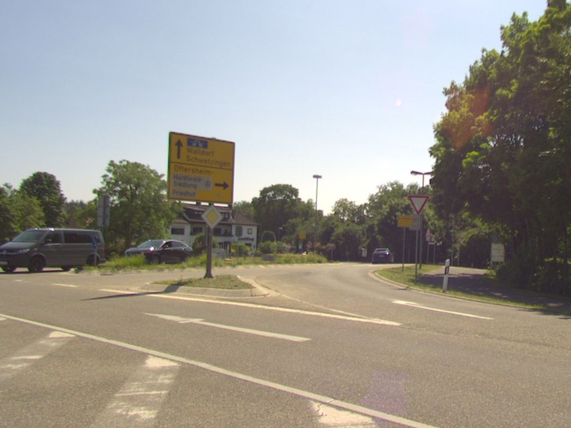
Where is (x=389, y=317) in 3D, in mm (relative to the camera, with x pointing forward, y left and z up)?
(9706, -1816, -1759)

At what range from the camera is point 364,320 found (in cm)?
956

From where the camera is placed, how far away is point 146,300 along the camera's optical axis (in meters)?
13.8

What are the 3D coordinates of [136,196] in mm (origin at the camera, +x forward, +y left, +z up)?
(64328, 15833, 1759)

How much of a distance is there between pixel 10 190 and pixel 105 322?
242 ft

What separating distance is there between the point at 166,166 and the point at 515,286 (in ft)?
53.9

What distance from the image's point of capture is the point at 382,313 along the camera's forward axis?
34.6 feet

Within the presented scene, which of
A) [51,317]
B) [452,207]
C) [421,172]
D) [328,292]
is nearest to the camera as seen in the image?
[51,317]

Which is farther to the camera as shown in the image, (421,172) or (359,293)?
(421,172)

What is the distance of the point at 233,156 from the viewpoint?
18.9 metres

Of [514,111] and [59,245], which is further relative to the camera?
[59,245]

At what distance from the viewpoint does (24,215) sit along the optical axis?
75.5 meters

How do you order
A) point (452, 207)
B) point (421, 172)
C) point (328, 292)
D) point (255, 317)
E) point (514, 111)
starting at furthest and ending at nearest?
point (421, 172), point (452, 207), point (514, 111), point (328, 292), point (255, 317)

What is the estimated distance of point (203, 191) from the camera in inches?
722

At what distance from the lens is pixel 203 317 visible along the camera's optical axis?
34.7 ft

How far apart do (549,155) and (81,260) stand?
21287 mm

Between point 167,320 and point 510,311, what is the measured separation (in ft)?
23.1

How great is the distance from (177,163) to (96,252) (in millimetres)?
10504

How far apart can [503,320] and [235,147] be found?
11.4m

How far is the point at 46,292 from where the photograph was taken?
16331 mm

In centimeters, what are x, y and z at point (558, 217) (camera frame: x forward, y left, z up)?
(2228, -1125, -15)

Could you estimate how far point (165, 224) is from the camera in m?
68.3

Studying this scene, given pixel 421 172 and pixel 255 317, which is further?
pixel 421 172
